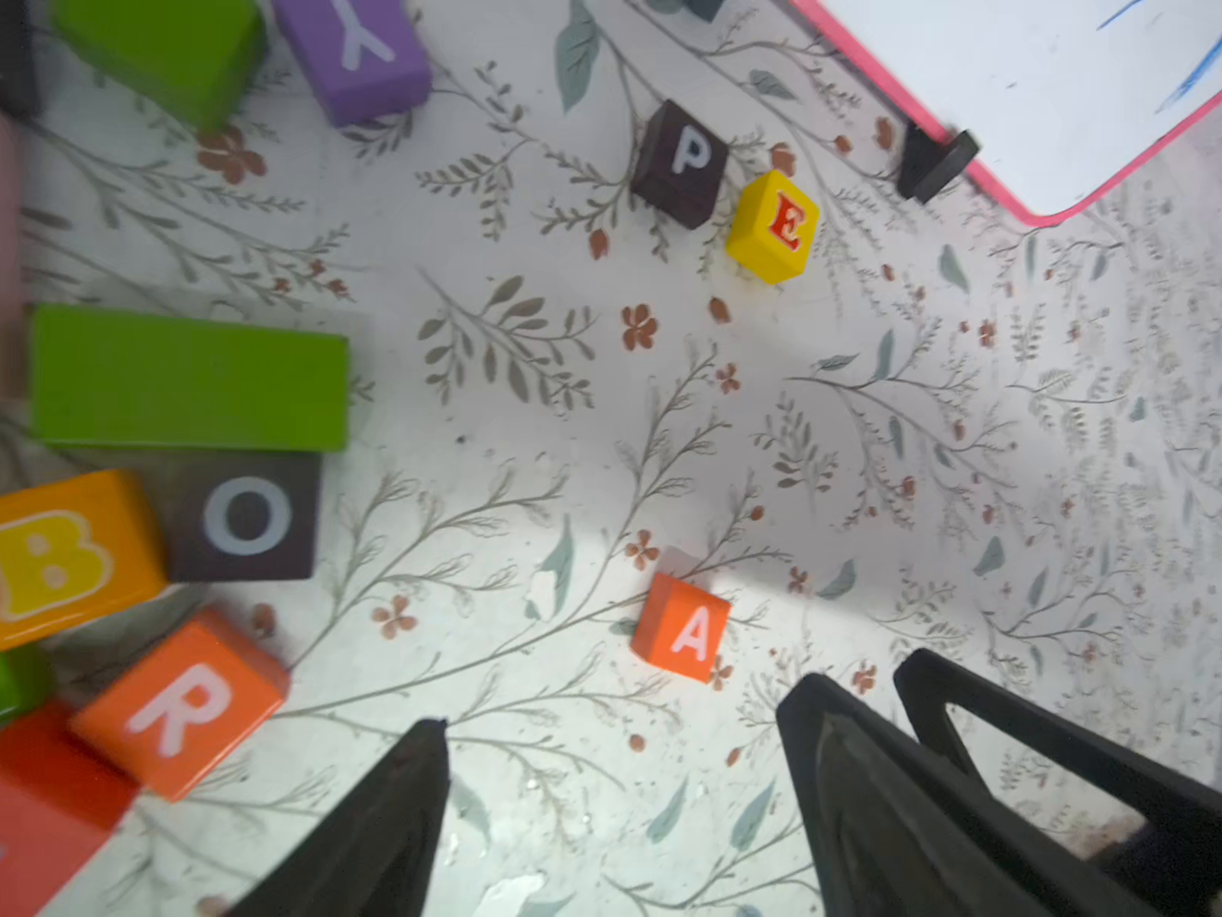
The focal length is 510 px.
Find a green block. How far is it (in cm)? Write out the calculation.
Pixel: (133, 380)
Edges: (186, 447), (190, 319)
Apparent size = √((190 - 186)² + (447 - 319)²) = 128 px
True size ≈ 3.0 cm
Depth = focal length · true size / apparent size = 510 · 3.0 / 128 = 12.0 cm
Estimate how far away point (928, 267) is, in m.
0.29
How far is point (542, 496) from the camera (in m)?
0.19
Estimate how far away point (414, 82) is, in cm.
15.3
